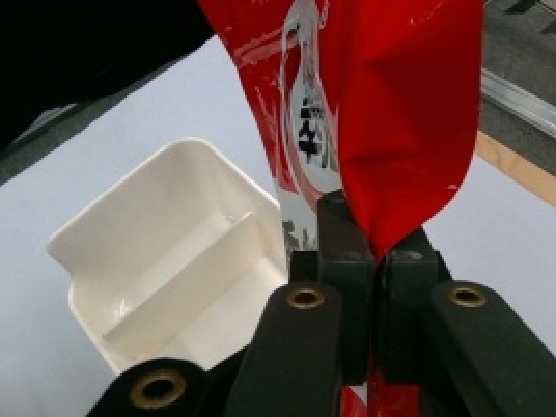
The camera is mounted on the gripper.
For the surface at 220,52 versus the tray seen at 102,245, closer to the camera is the tray seen at 102,245.
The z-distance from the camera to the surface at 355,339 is 8.0cm.
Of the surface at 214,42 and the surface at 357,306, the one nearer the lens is the surface at 357,306.
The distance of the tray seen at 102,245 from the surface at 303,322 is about 29.3cm.
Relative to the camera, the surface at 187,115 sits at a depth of 46.6cm.
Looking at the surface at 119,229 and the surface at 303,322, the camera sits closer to the surface at 303,322.
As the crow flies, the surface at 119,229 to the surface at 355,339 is 28.2cm.
